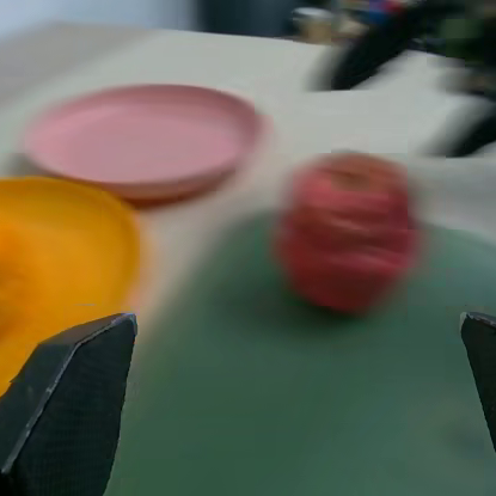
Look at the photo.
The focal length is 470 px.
Input: gripper aperture needed for the apple (centimeters)?
Output: approx. 6.4 cm
